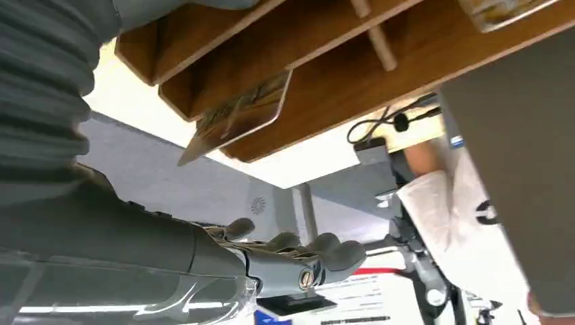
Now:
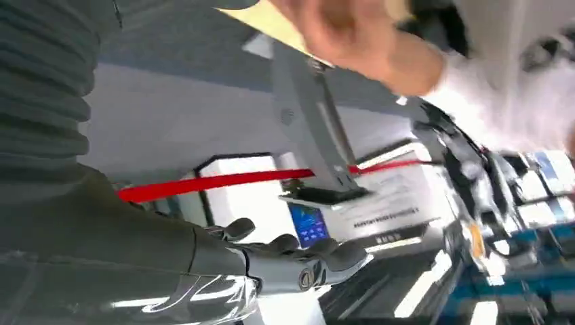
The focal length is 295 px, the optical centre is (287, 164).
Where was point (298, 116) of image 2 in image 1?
[268, 208]
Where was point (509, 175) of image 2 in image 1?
[482, 302]
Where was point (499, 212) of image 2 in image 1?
out of view
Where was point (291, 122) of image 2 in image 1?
[260, 213]
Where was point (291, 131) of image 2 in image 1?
[258, 221]
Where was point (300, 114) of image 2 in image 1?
[270, 207]
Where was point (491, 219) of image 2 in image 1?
out of view
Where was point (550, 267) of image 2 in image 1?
out of view
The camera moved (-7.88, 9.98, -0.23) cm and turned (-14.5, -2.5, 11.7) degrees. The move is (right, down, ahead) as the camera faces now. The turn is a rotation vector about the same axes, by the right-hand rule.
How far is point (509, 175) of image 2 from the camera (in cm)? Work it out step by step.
Same point in image 1: (482, 302)
Lens distortion: small
Without the rotation = (482, 302) rotated by (14.5, 2.5, -11.7) degrees = (503, 181)
Shift in x = 503 - 509 = -6 px, too small to triangulate
Estimated depth ~ 372.7 cm
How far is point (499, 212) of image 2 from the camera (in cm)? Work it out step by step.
Same point in image 1: out of view, so can't triangulate
Estimated depth ~ 166.3 cm
